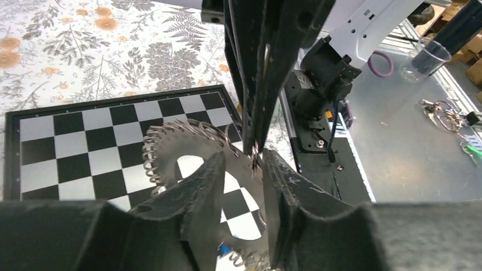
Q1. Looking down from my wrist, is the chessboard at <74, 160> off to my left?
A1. yes

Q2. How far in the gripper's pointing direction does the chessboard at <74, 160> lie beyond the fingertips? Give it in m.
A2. 0.102 m in the pointing direction.

